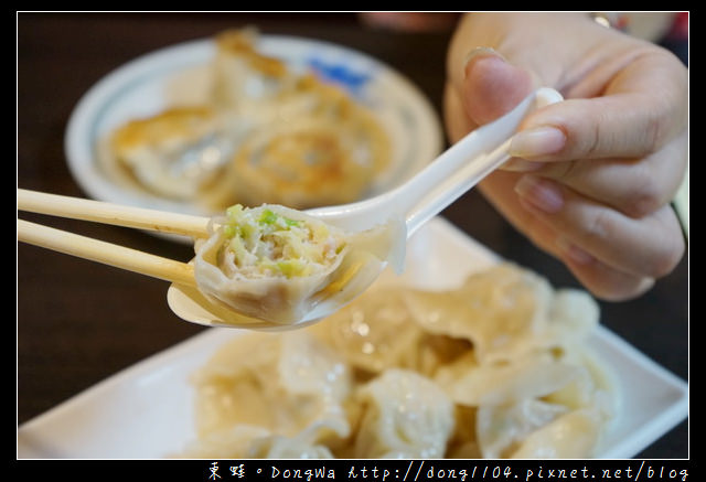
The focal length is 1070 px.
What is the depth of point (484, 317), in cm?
38.6
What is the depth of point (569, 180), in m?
0.334
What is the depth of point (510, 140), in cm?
30.6
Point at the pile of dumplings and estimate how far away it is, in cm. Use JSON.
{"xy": [415, 378], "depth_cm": 36.8}
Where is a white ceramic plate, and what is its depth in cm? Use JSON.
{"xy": [167, 389], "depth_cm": 37.4}
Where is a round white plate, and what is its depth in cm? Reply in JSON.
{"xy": [191, 88], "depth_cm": 55.6}
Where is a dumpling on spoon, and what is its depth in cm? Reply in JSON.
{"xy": [291, 261], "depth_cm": 27.3}
